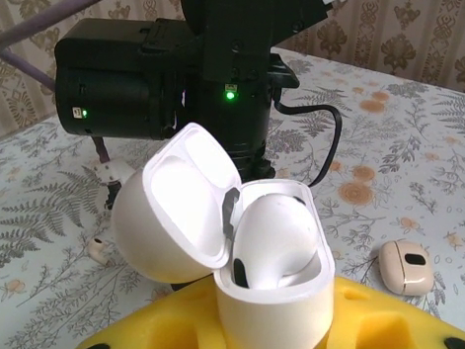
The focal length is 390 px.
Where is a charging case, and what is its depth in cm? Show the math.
Pixel: (179, 210)
Opposite edges: (155, 154), (323, 343)
Size in pixels = √((323 - 155)² + (343 - 154)²) = 253 px
Physical size ≈ 4.3 cm
Depth = focal length · physical size / size in pixels = 390 · 4.3 / 253 = 6.6 cm
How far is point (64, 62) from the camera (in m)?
0.21
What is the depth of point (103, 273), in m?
0.35
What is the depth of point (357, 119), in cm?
58.3
